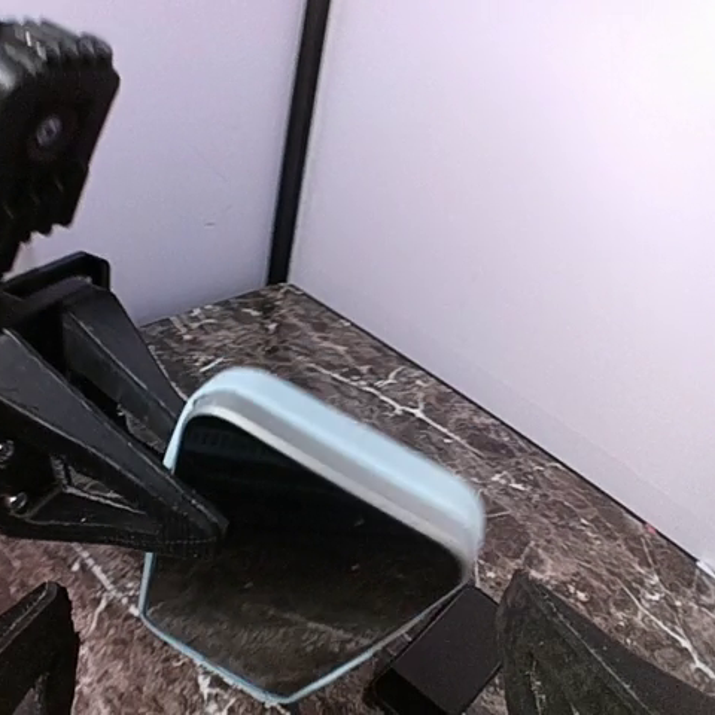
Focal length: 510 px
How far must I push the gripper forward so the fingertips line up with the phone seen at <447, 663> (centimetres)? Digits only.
15.3
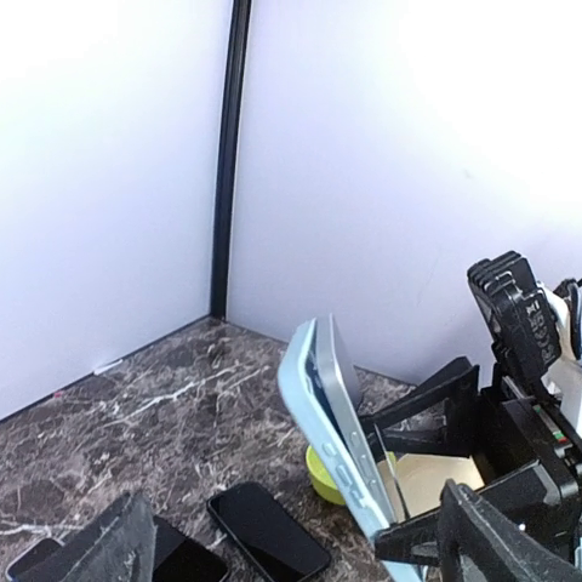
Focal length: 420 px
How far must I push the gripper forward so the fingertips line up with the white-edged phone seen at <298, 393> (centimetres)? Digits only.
6.2
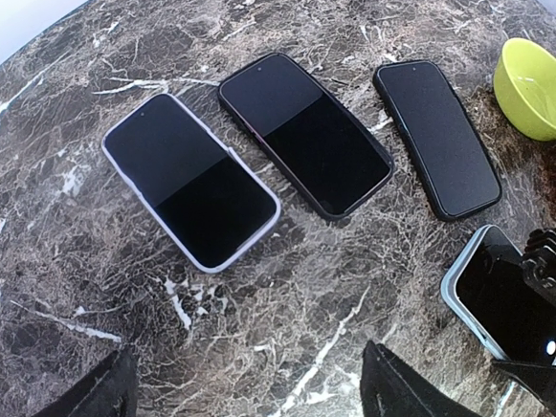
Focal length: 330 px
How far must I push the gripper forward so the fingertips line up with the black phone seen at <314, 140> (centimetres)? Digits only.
18.1
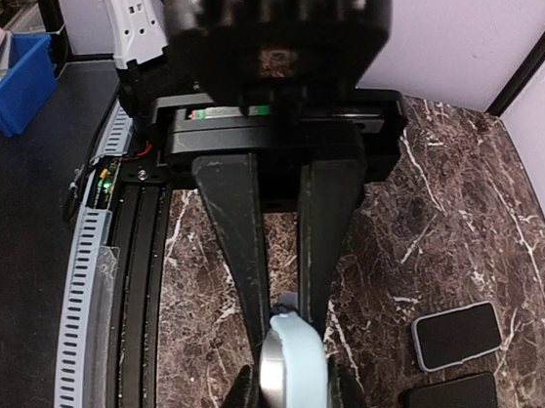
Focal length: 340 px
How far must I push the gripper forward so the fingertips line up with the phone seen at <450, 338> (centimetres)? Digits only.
22.3
